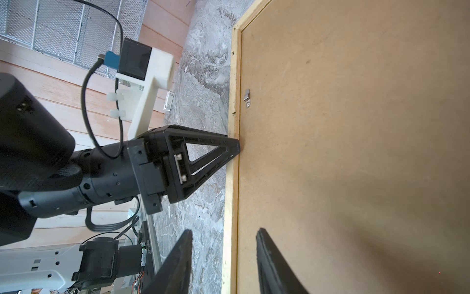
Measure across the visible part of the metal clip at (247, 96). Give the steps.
Actual size ~ 2.3 cm
Edges: (247, 89), (247, 107)
Size in pixels = 107 - 89 = 18 px
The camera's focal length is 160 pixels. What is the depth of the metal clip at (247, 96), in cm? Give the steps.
Depth = focal length * actual size / size in pixels = 160 * 2.3 / 18 = 20.4 cm
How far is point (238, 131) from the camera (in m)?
0.212
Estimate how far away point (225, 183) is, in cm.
22.6
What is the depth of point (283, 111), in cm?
15.8
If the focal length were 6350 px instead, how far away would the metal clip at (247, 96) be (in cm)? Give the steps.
Depth = focal length * actual size / size in pixels = 6350 * 2.3 / 18 = 811.4 cm
